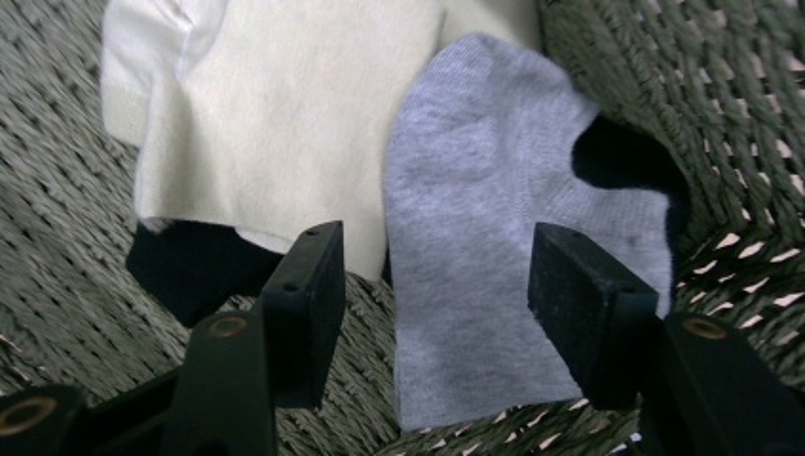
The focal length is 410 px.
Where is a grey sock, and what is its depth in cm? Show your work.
Location: (496, 114)
Edges: (389, 234), (662, 219)
Size in the image = √((662 − 389)² + (234 − 219)²) = 273 px
True size ≈ 7.2 cm
Depth = focal length × true size / size in the image = 410 × 7.2 / 273 = 10.8 cm
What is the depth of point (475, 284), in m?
0.121
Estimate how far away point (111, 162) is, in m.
0.151
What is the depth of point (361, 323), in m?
0.167
